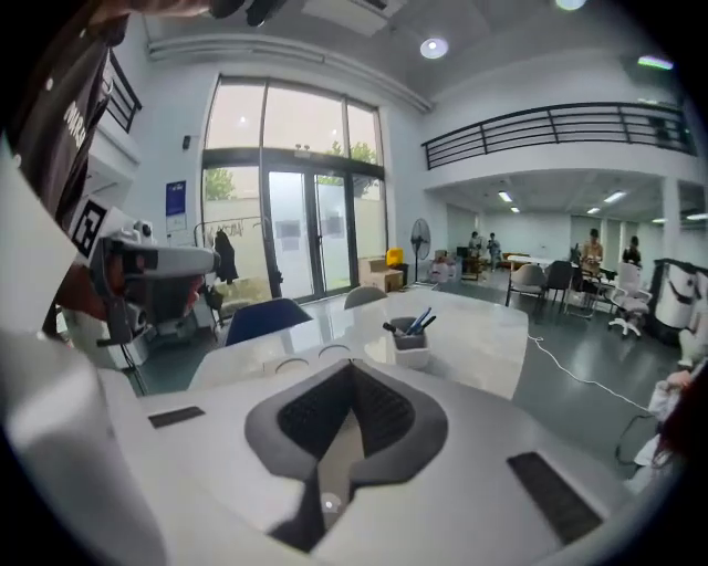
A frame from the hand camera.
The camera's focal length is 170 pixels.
Input: Does pixel (423, 184) or pixel (261, 290) sit farther from the camera?
Output: pixel (423, 184)
Input: Does pixel (388, 276) or pixel (273, 313) sit farther from the camera?
Output: pixel (388, 276)
Input: Does pixel (378, 160) or pixel (285, 145) sit farther from the camera?
Output: pixel (378, 160)
Input: Determine whether pixel (321, 286) is located at a distance greater than 120 centimetres from the camera.
Output: yes
Input: Please compute the straight-line distance between pixel (321, 286) and pixel (273, 313). Use cm. Number only.
Output: 231
